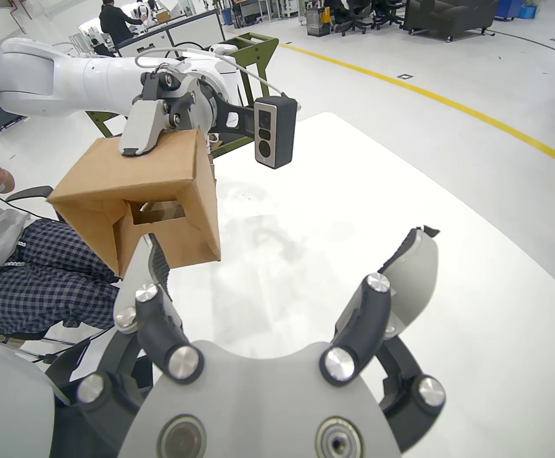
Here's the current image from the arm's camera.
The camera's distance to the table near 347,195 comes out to 42.5 centimetres.
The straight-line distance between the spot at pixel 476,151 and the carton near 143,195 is 174.3 centimetres.
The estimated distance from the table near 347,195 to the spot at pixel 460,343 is 29.0 centimetres.
